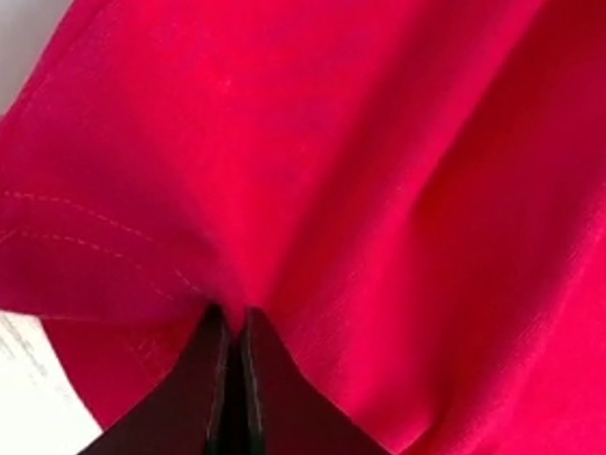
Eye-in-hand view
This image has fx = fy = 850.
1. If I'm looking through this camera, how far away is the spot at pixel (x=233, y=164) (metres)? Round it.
0.16 metres
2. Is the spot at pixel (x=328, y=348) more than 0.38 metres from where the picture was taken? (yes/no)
no
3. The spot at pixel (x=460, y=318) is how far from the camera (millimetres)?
170 millimetres
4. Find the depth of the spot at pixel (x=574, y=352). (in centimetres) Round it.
18 centimetres
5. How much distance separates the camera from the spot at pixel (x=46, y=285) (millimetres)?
152 millimetres
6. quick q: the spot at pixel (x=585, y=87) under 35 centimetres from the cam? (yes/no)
yes
